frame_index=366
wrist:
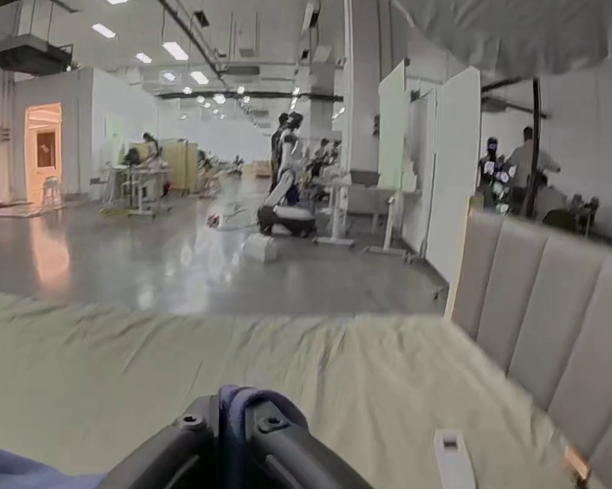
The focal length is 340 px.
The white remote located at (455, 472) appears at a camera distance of 39.8 cm.
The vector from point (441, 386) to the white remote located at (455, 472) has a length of 21.1 cm.
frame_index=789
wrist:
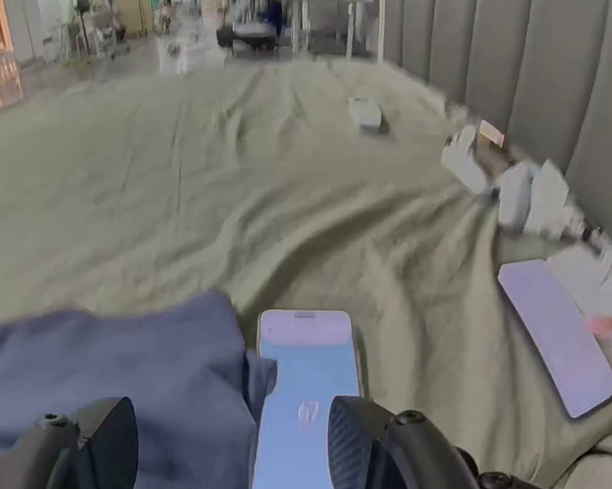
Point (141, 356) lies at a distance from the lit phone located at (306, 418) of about 14.9 cm.
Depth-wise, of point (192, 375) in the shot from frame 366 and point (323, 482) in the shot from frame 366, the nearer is point (323, 482) in the shot from frame 366.
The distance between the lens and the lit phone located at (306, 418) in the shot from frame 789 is 24.4 cm.
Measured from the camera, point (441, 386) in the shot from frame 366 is 59.8 cm away.
